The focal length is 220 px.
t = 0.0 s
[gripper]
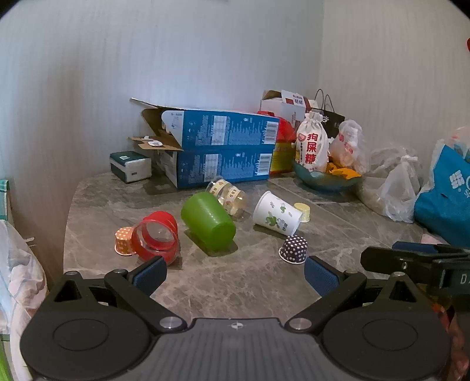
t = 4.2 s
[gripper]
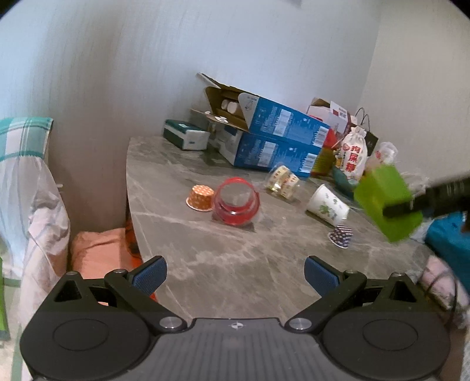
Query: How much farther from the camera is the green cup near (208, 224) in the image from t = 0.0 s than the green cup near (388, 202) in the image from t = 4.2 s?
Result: 125 millimeters
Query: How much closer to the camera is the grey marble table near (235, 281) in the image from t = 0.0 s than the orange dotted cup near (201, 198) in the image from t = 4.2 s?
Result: 54 millimeters
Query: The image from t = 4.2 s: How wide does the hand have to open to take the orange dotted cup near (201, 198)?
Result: 41 millimeters
